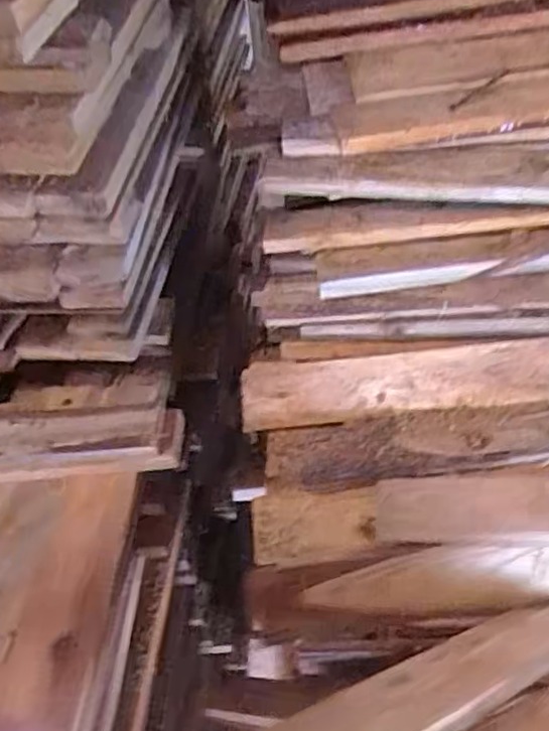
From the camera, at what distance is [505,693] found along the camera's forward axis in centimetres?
40.9

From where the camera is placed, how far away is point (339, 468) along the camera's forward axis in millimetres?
599

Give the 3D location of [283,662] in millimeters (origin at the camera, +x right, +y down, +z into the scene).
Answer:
(14, 354, 715)

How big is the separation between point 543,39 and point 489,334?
0.342 meters

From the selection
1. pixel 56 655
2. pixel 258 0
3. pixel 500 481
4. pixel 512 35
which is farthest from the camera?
pixel 258 0

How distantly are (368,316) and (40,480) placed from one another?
0.358 m

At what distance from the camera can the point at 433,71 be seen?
28.60 inches

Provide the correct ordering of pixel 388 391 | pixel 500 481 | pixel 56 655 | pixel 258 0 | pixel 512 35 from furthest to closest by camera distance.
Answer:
1. pixel 258 0
2. pixel 512 35
3. pixel 388 391
4. pixel 500 481
5. pixel 56 655

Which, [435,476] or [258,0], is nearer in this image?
[435,476]

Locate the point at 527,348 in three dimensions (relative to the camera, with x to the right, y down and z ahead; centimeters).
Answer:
(26.0, -1.3, 62.1)

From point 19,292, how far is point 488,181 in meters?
0.488

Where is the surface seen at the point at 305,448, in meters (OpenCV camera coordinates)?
(0.035, 0.086, 0.618)

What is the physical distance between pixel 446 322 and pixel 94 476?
1.243 ft

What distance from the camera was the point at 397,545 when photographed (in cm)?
54.2

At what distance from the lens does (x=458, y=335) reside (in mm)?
644

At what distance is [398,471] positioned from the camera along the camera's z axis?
0.592m

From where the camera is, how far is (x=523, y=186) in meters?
0.647

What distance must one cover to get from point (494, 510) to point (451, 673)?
178 millimetres

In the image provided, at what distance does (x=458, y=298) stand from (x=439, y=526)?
247 millimetres

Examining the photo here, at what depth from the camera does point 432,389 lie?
0.633 m

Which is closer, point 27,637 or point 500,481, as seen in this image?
point 27,637

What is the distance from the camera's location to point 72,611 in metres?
0.519

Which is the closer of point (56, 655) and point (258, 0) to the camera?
point (56, 655)
